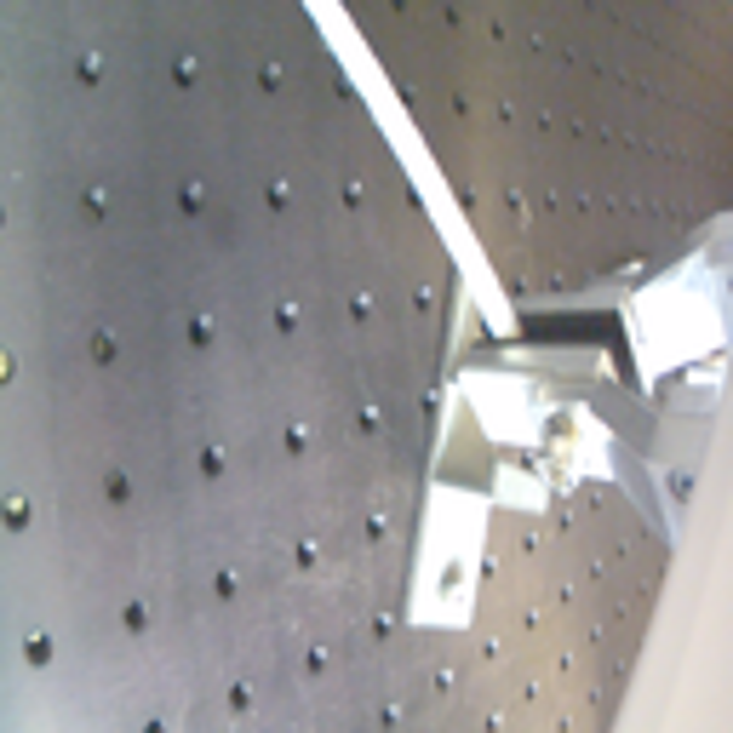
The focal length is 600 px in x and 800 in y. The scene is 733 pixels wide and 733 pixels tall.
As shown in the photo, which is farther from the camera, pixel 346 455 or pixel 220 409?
pixel 346 455

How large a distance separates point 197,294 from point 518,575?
14.4 centimetres

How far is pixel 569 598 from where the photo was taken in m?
0.241

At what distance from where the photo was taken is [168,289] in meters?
0.138

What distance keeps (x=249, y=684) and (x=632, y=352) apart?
11.4 centimetres

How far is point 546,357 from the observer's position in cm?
12.3

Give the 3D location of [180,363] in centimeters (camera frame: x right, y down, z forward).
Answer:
(-4.3, 0.0, 14.0)

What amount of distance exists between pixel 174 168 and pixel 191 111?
0.040 ft

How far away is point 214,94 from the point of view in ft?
0.472

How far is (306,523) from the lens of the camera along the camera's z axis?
0.529 feet

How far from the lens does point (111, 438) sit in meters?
0.129

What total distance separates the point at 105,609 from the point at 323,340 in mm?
78

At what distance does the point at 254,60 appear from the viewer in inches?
5.92

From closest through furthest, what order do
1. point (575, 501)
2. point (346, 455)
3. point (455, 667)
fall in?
point (346, 455), point (455, 667), point (575, 501)

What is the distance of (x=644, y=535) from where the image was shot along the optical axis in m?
0.284

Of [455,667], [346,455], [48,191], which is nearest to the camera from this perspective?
[48,191]

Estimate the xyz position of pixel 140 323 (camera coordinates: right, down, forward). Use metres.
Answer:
(-0.051, -0.007, 0.134)

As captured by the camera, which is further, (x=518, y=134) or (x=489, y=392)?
(x=518, y=134)

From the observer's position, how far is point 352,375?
0.558 feet

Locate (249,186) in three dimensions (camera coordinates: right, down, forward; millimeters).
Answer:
(-29, -35, 150)

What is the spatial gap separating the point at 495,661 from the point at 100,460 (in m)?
0.153

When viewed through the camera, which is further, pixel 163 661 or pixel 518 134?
pixel 518 134

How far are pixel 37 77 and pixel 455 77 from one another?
0.439ft
